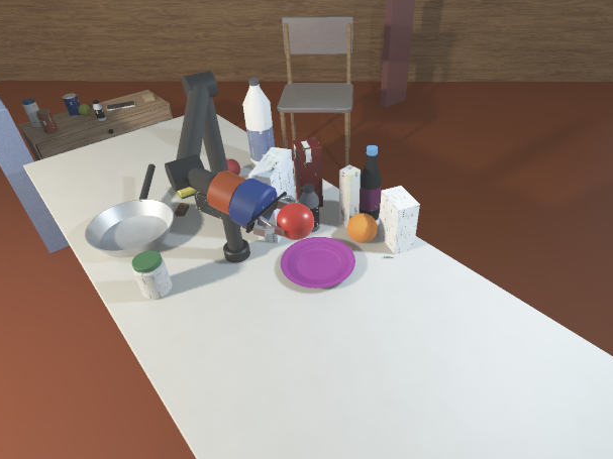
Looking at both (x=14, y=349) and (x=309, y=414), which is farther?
(x=14, y=349)

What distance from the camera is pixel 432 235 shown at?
2230 mm

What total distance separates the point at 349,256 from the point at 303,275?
0.135 m

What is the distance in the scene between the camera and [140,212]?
1.337 meters

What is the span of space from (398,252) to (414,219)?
10.9 centimetres

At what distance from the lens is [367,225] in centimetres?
114.1

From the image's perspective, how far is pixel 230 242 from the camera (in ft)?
3.688

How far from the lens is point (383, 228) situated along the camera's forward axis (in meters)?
1.174

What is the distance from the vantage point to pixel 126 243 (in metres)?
1.235

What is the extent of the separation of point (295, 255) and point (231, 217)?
1.454 feet

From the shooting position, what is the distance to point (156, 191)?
4.760ft

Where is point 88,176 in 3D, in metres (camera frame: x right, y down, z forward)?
(-0.769, -0.189, 1.549)

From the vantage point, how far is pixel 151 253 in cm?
104.1

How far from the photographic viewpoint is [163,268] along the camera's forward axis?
1.035 m

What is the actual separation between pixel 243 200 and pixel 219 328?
1.322ft

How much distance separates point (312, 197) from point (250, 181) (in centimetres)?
46.4

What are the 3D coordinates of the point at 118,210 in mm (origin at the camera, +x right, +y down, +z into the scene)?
(-565, -58, 1318)

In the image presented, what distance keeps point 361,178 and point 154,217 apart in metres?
0.642

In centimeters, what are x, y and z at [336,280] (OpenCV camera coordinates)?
(7.7, 12.8, 106.1)
